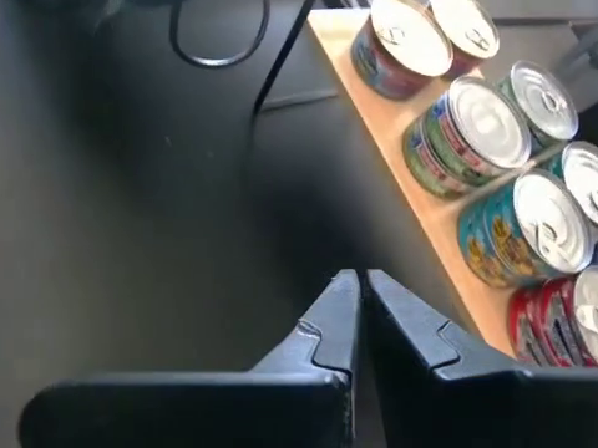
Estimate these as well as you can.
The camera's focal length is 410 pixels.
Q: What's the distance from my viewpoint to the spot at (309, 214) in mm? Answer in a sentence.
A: It's roughly 465 millimeters from the lens.
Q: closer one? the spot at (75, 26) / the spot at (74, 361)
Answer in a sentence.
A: The nearer one is the spot at (74, 361).
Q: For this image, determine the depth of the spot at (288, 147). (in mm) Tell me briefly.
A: 490 millimeters.
